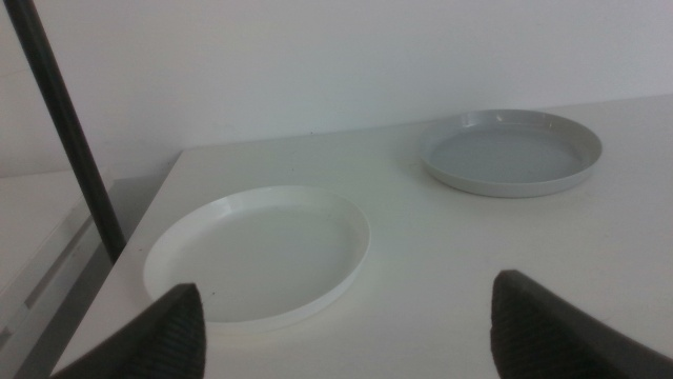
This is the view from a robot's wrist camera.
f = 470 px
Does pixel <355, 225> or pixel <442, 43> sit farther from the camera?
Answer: I think pixel <442, 43>.
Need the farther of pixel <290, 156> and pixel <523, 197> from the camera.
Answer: Pixel <290, 156> is further.
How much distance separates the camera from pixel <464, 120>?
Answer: 61.2 cm.
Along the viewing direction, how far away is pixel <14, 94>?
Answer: I'd say 61.1 cm.
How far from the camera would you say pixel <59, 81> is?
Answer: Estimated at 39.7 cm.
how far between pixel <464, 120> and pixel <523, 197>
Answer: 18.2 cm or so.
